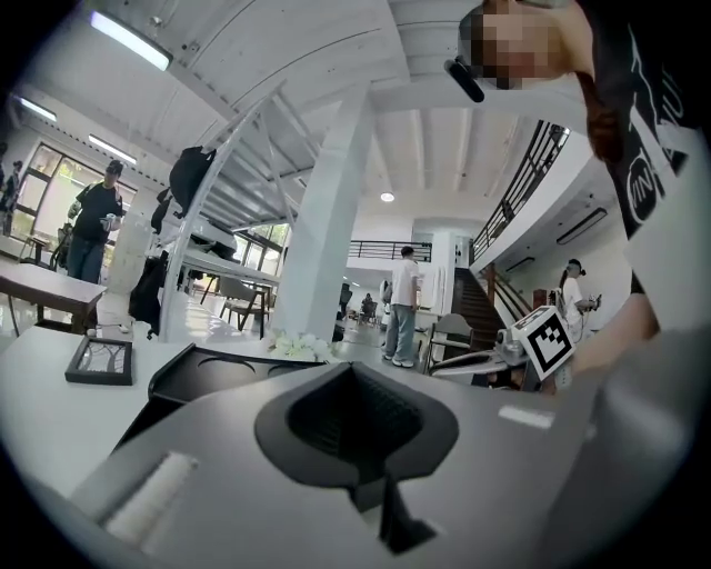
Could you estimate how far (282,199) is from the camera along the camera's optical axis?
2.478 ft

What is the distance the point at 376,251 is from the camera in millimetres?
6586

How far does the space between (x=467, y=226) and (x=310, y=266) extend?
22.025 feet

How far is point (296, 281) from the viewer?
2.344 ft

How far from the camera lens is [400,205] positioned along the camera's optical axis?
6202mm

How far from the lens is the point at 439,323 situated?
203.8cm

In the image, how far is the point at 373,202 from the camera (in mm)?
6663

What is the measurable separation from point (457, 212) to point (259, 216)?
6473 mm

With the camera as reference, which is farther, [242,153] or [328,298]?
[242,153]

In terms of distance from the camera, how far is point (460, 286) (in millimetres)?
2198

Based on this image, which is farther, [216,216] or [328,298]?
[216,216]

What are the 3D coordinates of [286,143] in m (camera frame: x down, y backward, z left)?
(-0.856, -0.865, 0.416)

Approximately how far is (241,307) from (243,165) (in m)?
1.24

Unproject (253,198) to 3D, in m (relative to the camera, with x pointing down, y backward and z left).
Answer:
(-0.451, -0.828, 0.555)

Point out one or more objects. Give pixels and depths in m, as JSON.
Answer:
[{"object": "white pillar", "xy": [323, 222], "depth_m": 0.729}]

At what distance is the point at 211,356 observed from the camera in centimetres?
20.5

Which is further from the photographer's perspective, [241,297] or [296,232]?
[241,297]

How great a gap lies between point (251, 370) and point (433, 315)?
7.947 feet
